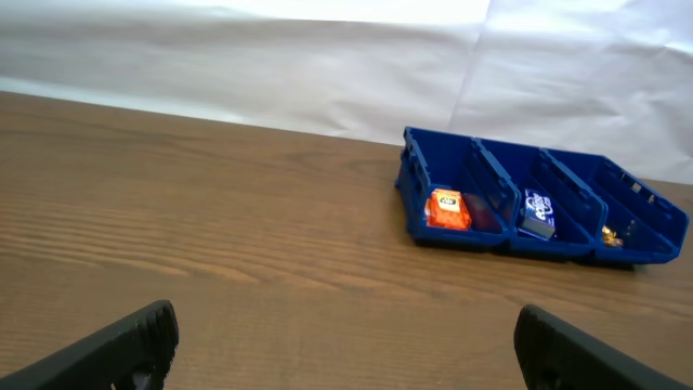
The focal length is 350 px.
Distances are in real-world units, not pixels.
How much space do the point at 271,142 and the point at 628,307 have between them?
1.670 feet

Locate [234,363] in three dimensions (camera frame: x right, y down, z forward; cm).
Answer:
(-7.7, 12.2, 25.4)

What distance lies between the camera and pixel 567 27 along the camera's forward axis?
21.43 inches

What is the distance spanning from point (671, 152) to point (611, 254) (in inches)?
17.60

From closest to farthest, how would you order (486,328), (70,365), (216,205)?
(70,365) → (486,328) → (216,205)

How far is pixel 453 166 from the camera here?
52.1 cm

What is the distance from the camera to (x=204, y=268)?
325 millimetres

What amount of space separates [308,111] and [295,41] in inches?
4.43

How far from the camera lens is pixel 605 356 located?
0.067m

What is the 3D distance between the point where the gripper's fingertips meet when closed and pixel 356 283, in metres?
0.250

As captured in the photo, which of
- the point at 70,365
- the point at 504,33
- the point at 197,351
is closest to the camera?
the point at 70,365

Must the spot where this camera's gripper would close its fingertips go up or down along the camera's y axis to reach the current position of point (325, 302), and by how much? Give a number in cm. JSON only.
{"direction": "down", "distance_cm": 6.0}

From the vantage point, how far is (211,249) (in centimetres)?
34.7

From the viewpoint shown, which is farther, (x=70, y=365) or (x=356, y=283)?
(x=356, y=283)

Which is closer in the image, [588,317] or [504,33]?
[588,317]

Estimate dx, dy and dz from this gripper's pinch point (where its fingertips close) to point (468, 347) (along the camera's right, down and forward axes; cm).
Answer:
(11.0, 9.4, 20.2)

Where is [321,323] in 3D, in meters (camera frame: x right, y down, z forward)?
(-0.016, 0.107, 0.296)

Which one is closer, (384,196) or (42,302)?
(42,302)

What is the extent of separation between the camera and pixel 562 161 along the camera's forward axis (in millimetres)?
513

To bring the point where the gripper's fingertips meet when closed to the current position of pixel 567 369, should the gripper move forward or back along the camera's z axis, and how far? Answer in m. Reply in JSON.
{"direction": "back", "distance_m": 0.027}

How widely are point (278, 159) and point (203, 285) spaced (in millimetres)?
254

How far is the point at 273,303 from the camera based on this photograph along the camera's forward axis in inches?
11.98

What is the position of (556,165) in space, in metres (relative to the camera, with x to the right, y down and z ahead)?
(0.289, -0.041, 0.467)

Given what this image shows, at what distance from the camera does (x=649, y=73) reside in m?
0.587

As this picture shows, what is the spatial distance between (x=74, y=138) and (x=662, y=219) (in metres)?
0.758

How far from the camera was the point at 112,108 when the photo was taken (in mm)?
578

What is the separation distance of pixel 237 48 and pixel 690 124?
814mm
